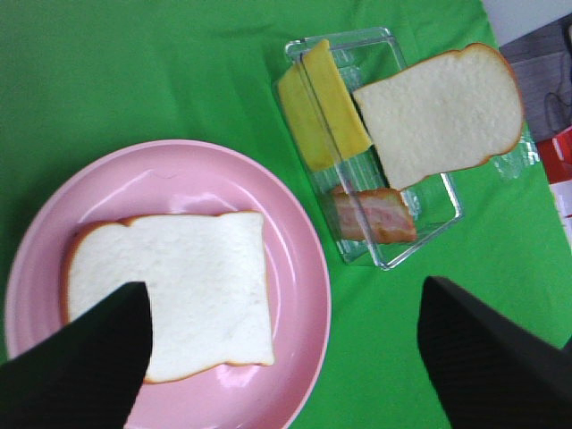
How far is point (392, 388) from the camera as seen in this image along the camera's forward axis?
0.40 metres

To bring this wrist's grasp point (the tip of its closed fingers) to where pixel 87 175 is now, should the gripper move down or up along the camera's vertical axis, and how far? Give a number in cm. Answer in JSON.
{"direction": "up", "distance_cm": 4.3}

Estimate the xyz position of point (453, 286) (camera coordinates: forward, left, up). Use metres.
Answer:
(0.111, -0.042, -0.023)

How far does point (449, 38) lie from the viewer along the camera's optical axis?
57.0 cm

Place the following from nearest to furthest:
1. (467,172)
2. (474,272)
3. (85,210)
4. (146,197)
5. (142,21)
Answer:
(85,210), (146,197), (142,21), (474,272), (467,172)

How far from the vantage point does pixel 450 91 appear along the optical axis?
0.38 m

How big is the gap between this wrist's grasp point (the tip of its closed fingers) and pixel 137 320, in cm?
3.8

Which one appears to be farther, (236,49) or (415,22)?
(415,22)

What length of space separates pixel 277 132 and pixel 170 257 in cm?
15.3

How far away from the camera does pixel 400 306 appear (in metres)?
0.42

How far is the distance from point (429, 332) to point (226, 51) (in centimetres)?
30.3

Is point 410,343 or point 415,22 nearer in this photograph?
point 410,343

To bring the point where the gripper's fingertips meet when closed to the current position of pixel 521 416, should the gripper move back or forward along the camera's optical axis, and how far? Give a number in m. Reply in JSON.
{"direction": "back", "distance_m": 0.046}

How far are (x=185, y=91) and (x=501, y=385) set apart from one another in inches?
11.68

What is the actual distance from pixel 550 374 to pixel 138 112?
28.8 centimetres

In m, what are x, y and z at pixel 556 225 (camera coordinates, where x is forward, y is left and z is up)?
(0.642, -0.392, -0.044)

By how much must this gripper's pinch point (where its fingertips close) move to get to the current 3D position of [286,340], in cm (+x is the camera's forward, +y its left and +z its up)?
(21.1, -0.2, -7.8)

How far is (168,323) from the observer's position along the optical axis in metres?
0.26

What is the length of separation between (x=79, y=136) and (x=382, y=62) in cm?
30.8

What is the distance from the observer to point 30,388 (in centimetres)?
7.0

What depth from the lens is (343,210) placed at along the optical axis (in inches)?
14.56

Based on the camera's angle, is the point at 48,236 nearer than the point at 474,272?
Yes

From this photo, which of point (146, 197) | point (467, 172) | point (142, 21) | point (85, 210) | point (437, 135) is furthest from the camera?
point (467, 172)

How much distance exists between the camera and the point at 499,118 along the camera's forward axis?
36.7cm

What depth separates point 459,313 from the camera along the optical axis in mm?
98

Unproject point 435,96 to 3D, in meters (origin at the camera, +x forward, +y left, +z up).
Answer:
(0.388, -0.133, 0.086)

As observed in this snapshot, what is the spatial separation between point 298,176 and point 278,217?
0.06 m
